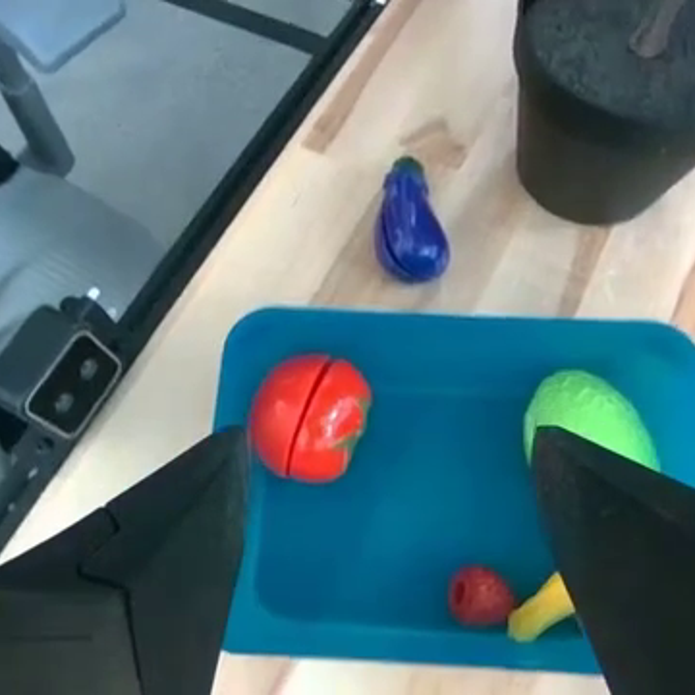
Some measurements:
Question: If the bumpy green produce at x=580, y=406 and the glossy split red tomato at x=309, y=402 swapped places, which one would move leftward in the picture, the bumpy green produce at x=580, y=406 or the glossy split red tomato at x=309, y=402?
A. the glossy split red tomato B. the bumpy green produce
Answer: B. the bumpy green produce

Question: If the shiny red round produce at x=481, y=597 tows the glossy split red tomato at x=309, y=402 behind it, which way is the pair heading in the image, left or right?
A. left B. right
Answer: B. right

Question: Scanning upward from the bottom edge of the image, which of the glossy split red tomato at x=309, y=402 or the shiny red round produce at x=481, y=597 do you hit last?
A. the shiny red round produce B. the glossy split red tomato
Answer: B. the glossy split red tomato

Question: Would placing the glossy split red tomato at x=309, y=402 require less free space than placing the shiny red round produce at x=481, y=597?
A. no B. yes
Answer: A. no

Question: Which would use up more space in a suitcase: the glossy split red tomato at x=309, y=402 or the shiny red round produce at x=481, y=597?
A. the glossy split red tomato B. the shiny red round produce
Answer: A. the glossy split red tomato

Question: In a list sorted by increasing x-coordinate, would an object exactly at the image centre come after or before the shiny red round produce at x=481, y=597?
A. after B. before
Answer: B. before

